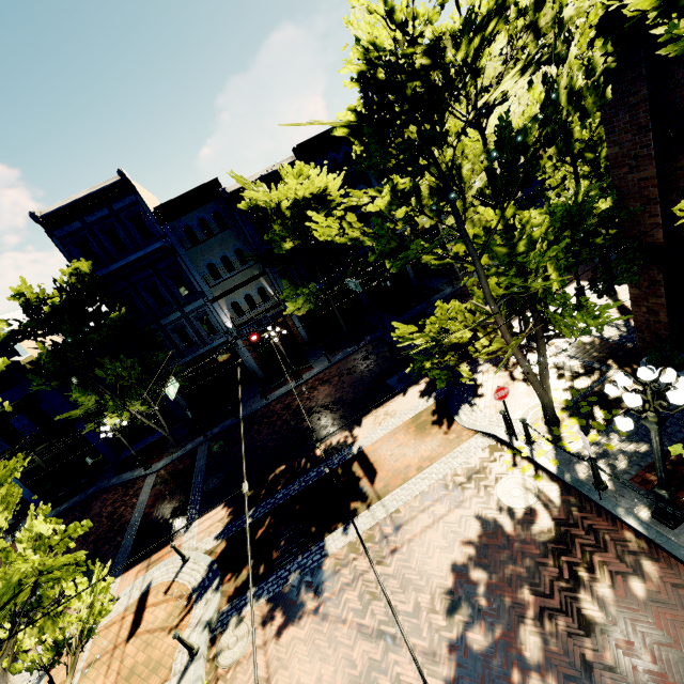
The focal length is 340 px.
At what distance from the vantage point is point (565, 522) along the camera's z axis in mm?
7652

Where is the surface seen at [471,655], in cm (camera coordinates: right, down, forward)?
(244, 590, 643)

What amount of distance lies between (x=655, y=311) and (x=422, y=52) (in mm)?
8370

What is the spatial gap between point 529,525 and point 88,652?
13.2m

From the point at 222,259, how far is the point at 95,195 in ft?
23.7

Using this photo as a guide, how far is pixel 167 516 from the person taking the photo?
48.4 ft

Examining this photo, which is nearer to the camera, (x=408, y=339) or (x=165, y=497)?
(x=408, y=339)

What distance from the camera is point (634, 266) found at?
8.12 meters

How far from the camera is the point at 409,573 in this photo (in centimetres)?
821

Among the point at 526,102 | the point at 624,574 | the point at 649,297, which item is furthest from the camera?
the point at 649,297

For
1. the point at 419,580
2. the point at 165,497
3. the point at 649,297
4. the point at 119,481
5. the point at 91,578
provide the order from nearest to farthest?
1. the point at 419,580
2. the point at 649,297
3. the point at 91,578
4. the point at 165,497
5. the point at 119,481

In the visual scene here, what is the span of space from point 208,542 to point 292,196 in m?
14.4

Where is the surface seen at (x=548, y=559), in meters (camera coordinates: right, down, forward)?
(4.35, 4.57, 7.19)

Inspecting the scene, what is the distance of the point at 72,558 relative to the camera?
15.9 ft

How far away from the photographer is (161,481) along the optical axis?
17672 mm

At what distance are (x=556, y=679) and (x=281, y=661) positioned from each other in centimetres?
565

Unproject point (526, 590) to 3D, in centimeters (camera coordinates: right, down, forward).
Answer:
(372, 502, 691)

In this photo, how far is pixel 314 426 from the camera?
1563cm

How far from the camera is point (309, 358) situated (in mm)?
22859

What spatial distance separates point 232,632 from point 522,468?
8.77 meters

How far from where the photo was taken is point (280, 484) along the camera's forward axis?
43.3 ft

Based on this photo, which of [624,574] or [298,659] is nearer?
[624,574]

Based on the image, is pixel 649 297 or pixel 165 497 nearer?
pixel 649 297
